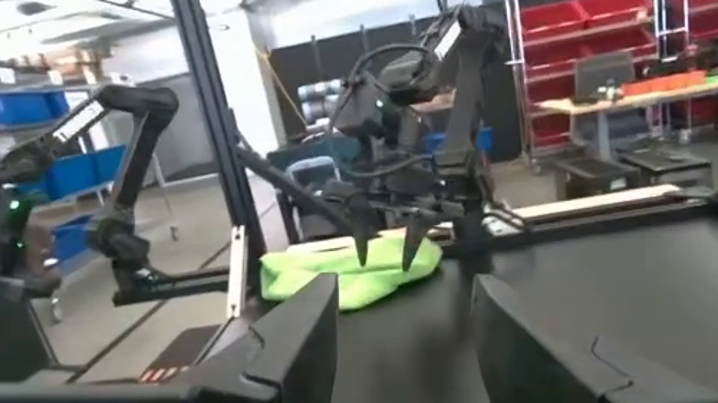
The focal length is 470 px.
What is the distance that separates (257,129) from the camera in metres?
4.103

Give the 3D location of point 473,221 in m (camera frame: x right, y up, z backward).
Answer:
(0.181, -0.032, -0.732)

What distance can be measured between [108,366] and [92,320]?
765mm

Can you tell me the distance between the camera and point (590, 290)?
21.68 inches

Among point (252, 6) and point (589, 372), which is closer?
point (589, 372)

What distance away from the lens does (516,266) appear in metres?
0.666

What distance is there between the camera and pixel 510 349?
82mm

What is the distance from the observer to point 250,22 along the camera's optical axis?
4.145m

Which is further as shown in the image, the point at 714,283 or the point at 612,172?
the point at 612,172

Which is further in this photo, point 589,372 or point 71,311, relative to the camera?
point 71,311

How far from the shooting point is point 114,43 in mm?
4366

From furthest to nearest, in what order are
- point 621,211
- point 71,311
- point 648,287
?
point 71,311
point 621,211
point 648,287

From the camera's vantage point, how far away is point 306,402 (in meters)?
0.070

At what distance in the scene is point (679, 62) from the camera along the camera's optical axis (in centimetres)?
277.8

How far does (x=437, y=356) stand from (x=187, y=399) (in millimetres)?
490

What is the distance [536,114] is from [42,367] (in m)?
3.510

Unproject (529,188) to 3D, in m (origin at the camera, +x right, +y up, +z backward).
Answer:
(1.160, 0.087, -3.147)

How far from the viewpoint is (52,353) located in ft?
7.596

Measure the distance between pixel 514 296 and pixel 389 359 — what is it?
44.1 cm

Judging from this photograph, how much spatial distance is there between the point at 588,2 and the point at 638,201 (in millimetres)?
3463

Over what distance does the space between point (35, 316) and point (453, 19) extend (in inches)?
96.82

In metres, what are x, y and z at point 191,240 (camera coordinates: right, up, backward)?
(-1.271, -0.296, -3.554)

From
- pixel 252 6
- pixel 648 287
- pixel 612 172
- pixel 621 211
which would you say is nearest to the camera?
pixel 648 287
